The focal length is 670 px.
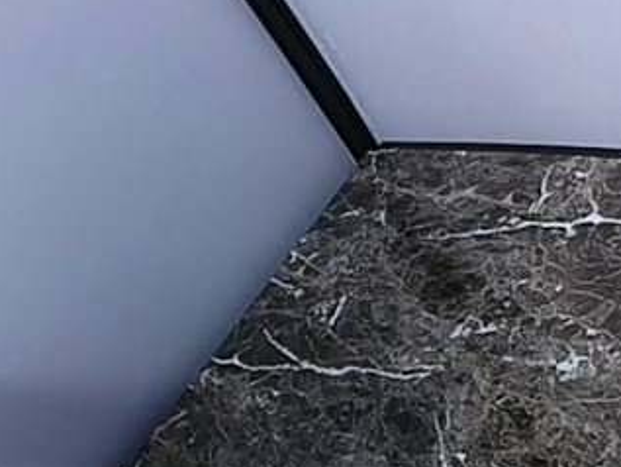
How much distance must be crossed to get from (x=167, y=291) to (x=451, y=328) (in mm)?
336

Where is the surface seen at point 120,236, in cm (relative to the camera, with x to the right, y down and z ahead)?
(-20.8, 0.1, 71.6)

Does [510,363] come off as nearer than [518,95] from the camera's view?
Yes

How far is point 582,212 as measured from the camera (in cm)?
60.6

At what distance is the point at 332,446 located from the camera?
0.565 metres

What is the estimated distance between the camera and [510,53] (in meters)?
0.665

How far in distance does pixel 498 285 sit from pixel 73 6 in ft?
1.695

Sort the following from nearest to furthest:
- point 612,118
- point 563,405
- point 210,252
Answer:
point 563,405 < point 612,118 < point 210,252

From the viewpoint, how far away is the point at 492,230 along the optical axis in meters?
0.657

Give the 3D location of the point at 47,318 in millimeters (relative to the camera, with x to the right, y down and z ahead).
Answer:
(-274, 86, 661)

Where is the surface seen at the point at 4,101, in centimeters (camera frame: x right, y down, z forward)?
(-30.4, -13.9, 61.9)

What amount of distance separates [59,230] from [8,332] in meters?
0.119

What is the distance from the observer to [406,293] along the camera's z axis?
658 millimetres

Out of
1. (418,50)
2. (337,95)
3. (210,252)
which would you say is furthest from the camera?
(337,95)

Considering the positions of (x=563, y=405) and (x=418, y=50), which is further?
(x=418, y=50)

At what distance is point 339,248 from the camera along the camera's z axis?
772 mm

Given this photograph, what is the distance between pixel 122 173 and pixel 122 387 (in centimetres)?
24.0

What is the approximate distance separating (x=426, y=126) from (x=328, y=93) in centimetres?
13.9

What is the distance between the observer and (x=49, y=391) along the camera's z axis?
2.180 feet

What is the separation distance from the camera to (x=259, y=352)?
2.328ft

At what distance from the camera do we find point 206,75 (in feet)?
2.575

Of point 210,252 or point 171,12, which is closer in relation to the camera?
point 171,12

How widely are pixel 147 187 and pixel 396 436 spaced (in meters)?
0.391
